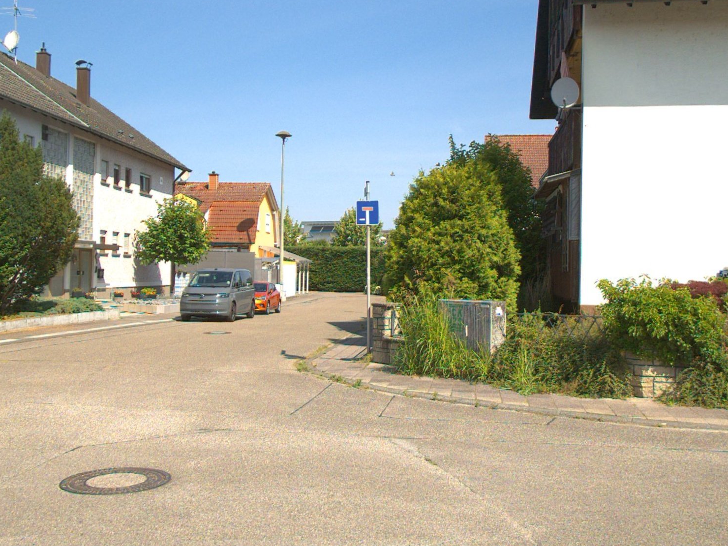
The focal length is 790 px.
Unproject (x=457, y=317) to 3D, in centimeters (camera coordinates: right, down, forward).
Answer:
(141, 63, 1204)

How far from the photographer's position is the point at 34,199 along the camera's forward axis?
2059cm

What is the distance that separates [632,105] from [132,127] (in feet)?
104

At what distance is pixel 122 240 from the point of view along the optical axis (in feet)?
114

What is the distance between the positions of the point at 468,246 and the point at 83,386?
904 cm

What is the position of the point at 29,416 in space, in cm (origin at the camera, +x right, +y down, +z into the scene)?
(-353, 145, 832)

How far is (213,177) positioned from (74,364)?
49859 mm

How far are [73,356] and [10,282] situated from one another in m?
9.32

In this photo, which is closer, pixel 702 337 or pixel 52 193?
pixel 702 337

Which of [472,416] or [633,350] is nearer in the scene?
[472,416]

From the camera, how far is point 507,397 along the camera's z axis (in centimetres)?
1000

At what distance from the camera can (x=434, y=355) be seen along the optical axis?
12.1 meters

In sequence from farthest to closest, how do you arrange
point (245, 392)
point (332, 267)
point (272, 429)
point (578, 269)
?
1. point (332, 267)
2. point (578, 269)
3. point (245, 392)
4. point (272, 429)

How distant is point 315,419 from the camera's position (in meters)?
8.46

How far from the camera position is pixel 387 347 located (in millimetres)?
13911

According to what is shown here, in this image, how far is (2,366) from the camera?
1307cm

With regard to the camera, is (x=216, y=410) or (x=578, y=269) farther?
(x=578, y=269)

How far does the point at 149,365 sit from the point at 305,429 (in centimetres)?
626

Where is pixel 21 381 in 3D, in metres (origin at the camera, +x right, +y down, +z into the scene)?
(-4.80, 1.45, 11.02)

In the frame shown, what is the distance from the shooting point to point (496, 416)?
893 cm

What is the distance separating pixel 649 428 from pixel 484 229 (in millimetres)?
9380

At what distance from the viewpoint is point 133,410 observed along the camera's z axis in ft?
29.3

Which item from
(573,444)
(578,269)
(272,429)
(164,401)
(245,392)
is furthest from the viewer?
(578,269)
